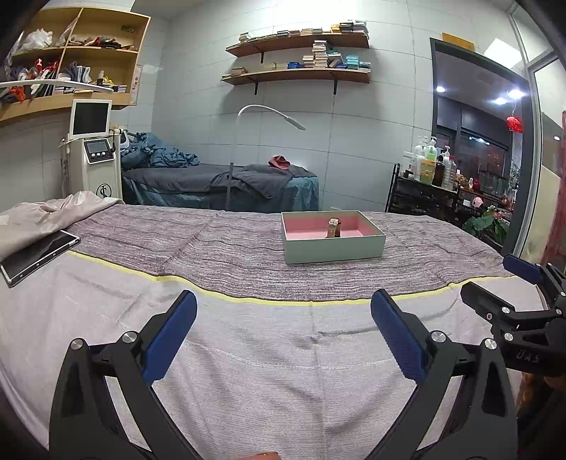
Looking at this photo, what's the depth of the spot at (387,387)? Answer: Roughly 0.146 meters from the viewpoint.
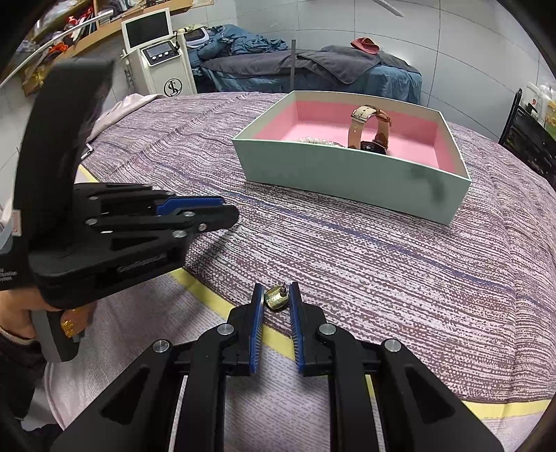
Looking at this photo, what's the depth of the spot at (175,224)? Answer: Roughly 0.109 meters from the viewpoint.
